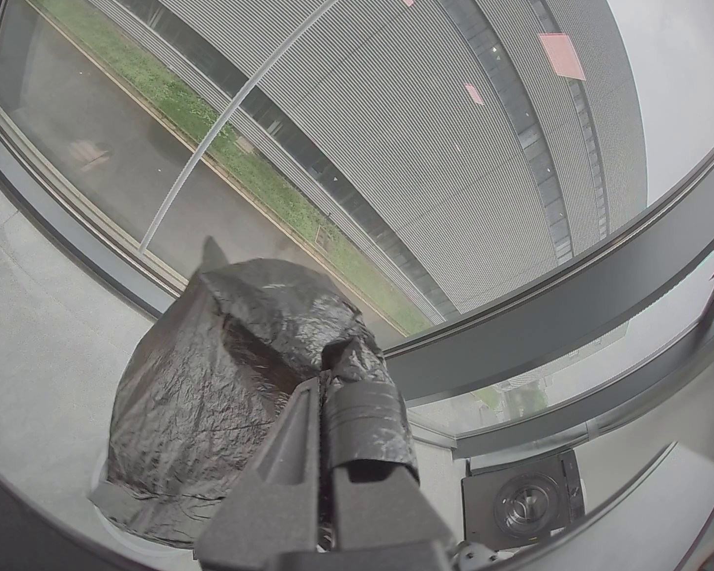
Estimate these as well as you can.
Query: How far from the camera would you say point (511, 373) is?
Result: About 21.2in.
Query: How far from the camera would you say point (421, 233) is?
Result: About 19.1in.
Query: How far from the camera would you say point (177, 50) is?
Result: About 8.7in.
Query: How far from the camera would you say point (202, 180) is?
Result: About 15.2in.
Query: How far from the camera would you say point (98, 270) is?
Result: About 17.1in.
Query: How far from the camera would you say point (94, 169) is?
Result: About 13.0in.
